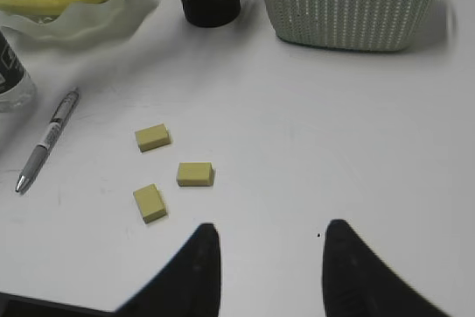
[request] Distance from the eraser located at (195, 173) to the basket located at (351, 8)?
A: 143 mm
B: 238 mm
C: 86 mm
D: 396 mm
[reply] B
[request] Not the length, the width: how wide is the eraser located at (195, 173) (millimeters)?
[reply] 24 mm
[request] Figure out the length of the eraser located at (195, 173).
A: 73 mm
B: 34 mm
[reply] B
